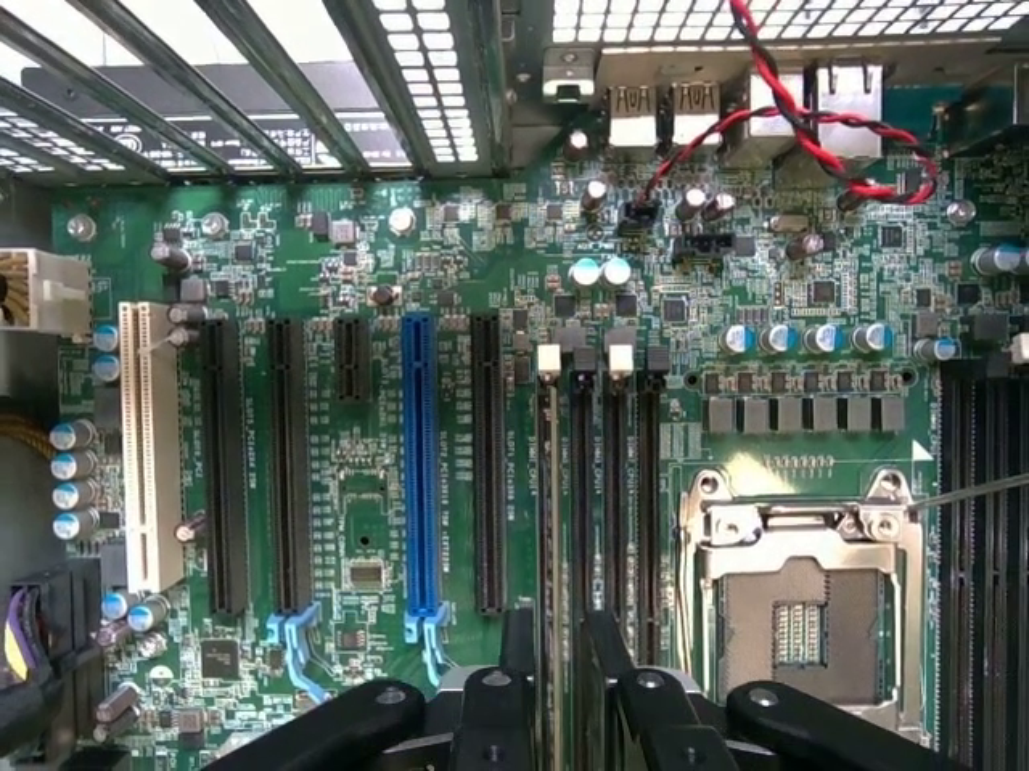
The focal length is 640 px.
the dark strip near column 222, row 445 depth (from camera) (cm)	19.5
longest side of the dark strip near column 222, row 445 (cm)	9.0
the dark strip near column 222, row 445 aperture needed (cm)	1.2
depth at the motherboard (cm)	19.8
